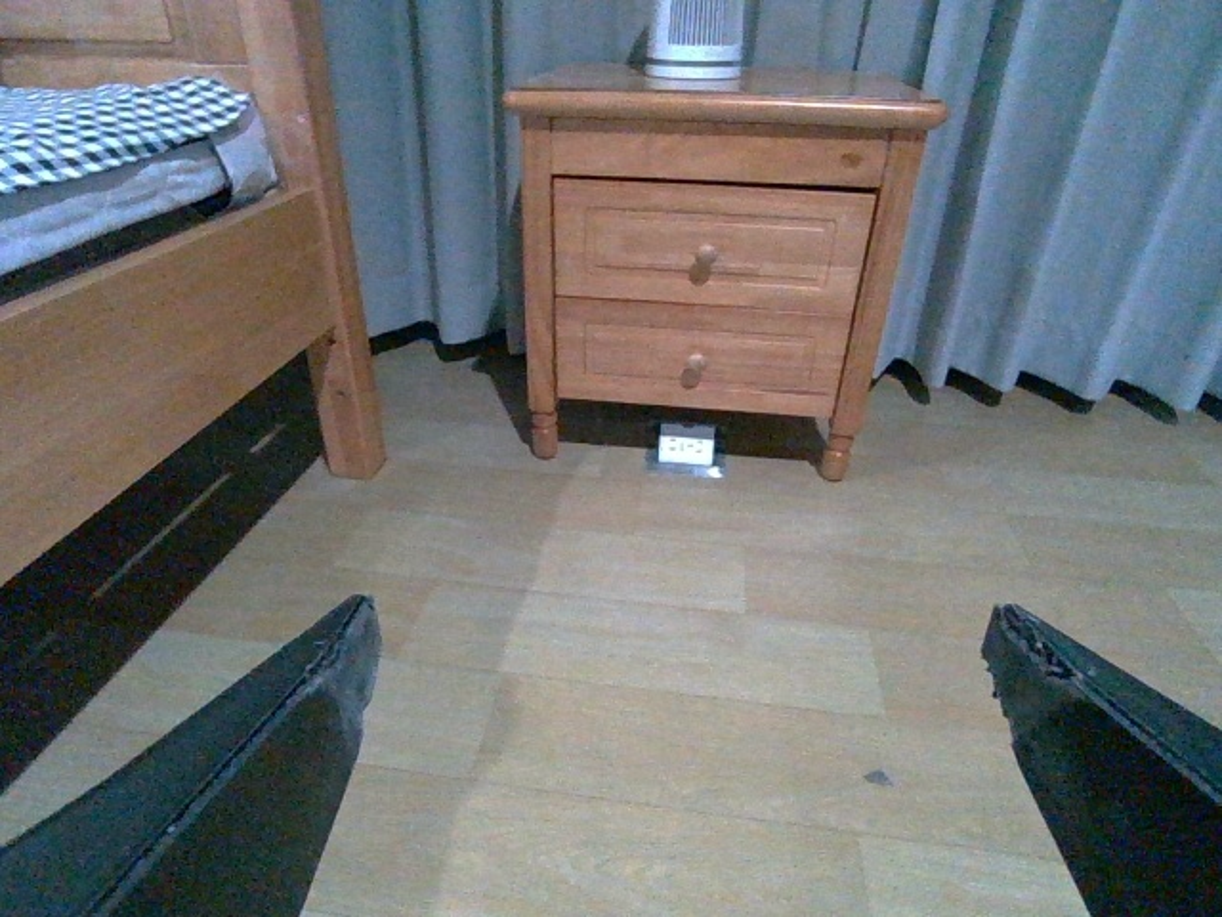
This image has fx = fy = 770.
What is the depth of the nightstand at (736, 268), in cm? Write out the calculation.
True size ≈ 43.5 cm
Edge pixels: (525, 252), (892, 281)
Apparent size = sqrt((892 - 525)^2 + (281 - 252)^2) = 368 px
Depth = focal length * true size / apparent size = 770 * 43.5 / 368 = 91.0 cm
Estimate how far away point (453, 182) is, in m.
1.125
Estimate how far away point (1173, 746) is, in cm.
7.2
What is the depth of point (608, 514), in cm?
100.3
